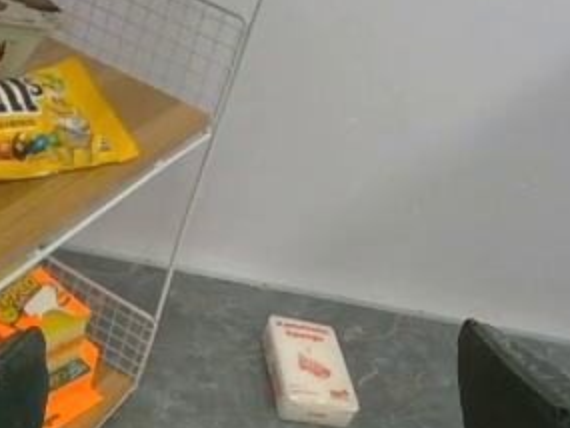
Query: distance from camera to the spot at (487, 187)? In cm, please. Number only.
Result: 86.5
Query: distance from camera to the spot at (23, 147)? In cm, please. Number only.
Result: 36.8
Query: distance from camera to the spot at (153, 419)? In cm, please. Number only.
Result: 62.1
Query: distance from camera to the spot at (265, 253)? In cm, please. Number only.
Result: 85.3
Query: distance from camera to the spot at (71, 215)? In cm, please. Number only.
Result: 37.4
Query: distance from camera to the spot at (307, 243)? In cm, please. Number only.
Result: 85.6
